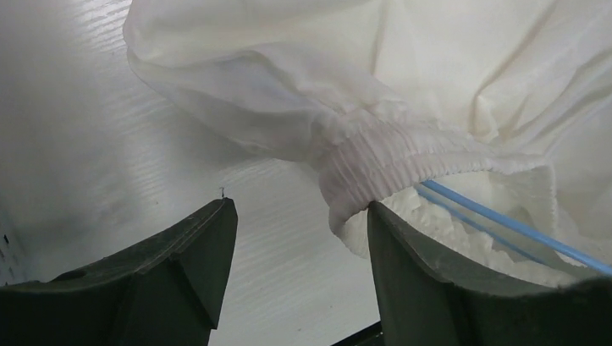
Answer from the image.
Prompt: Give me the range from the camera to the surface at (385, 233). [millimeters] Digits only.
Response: 106

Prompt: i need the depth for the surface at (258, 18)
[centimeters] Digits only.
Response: 19.4

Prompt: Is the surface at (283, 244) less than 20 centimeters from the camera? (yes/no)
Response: no

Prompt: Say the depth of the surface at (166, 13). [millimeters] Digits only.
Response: 177

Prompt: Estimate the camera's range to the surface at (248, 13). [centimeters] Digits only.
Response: 19.1

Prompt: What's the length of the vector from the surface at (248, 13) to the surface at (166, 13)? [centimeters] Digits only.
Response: 4.1

